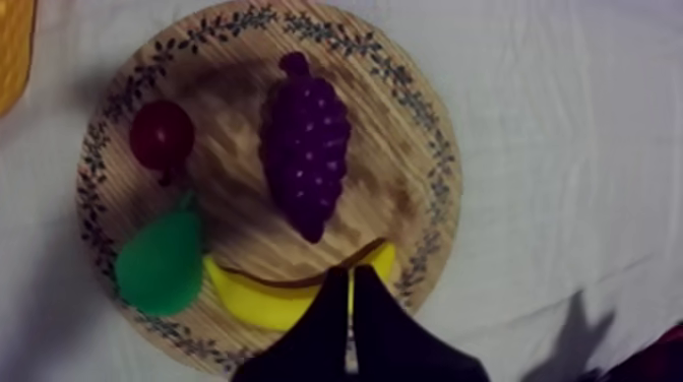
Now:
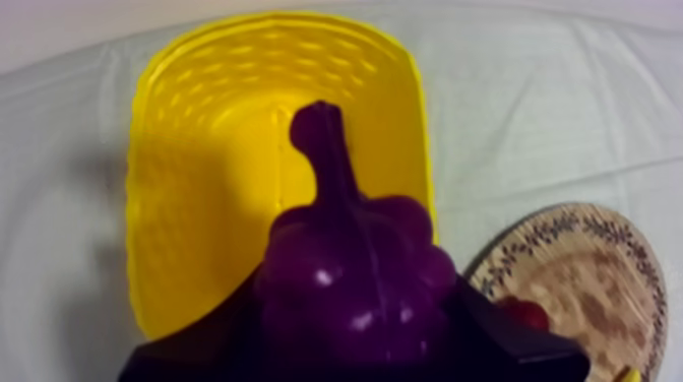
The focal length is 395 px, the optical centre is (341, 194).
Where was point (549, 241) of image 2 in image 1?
[224, 38]
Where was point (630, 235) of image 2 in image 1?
[378, 46]
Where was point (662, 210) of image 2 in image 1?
[461, 34]
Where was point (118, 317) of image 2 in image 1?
out of view
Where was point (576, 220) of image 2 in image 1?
[273, 16]
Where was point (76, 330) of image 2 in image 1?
out of view
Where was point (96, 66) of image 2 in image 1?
out of view
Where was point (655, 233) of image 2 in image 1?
[442, 59]
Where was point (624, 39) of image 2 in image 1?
out of view
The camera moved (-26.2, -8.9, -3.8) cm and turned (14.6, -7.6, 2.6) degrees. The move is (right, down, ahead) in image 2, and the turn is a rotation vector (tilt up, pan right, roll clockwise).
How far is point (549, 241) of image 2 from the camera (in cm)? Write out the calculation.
Same point in image 1: (224, 38)
Lens distortion: too large to triangulate
Depth: about 35.0 cm
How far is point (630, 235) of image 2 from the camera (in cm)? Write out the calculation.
Same point in image 1: (378, 46)
Lens distortion: too large to triangulate
Depth: about 35.7 cm
